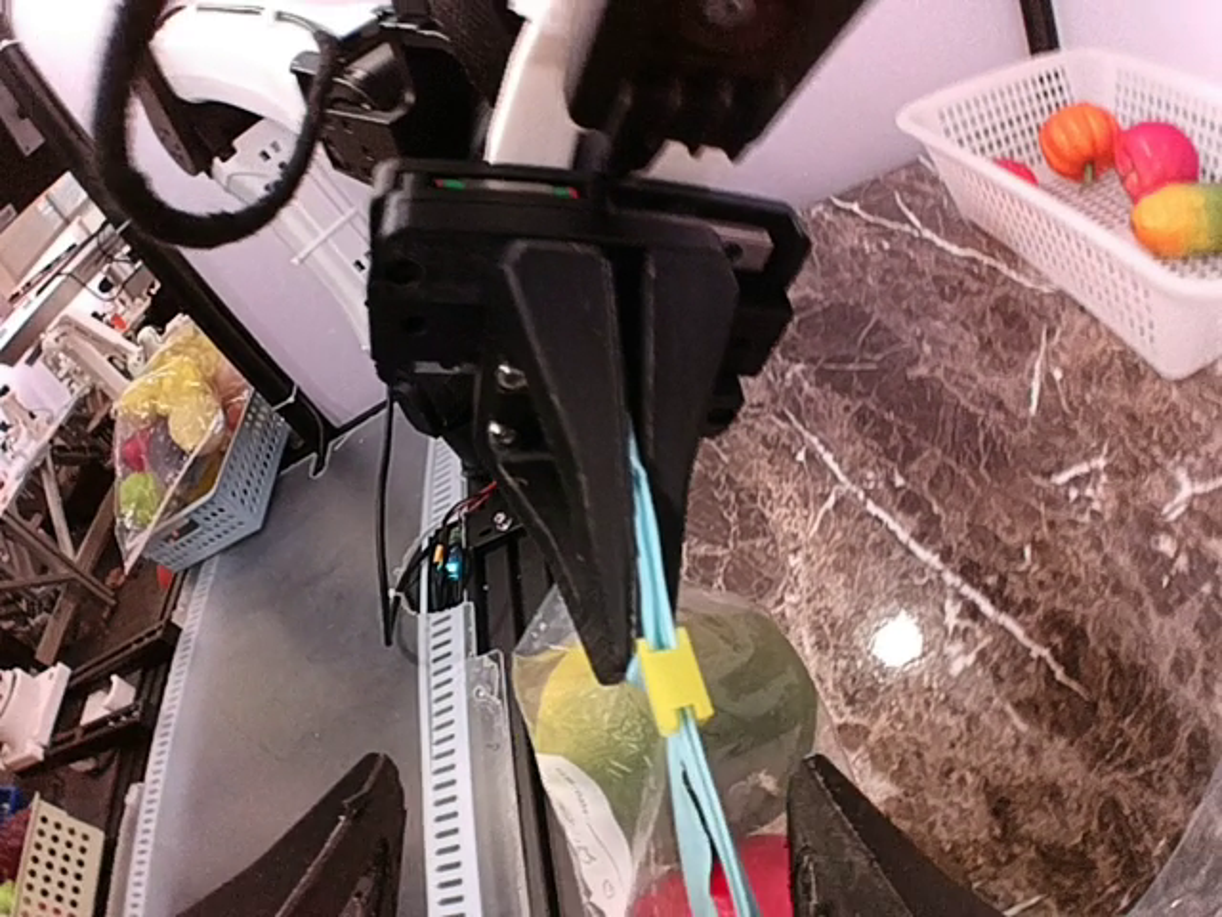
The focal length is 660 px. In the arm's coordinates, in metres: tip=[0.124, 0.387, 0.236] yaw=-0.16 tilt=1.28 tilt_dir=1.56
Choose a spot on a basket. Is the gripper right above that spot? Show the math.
Basket: pixel (1062, 224)
Going straight down, the gripper lands at: (816, 903)
Gap right in the picture ≈ 0.255 m
Gap up in the picture ≈ 0.299 m
Picture right, in the arm's axes = (cos(yaw), sin(yaw)) = (cos(-0.16), sin(-0.16)) = (0.987, -0.159)
Picture up, in the arm's axes = (-sin(yaw), cos(yaw)) = (0.159, 0.987)
Move = gap right · picture right + gap up · picture up = 0.255 · (0.987, -0.159) + 0.299 · (0.159, 0.987) = (0.299, 0.255) m
Target = tip + move = (0.124, 0.387) + (0.299, 0.255) = (0.423, 0.642) m
Length of the move = √(0.299² + 0.255²) = 0.393 m
Lined up (within 0.02 m)? 0.393 ≥ 0.02, so no
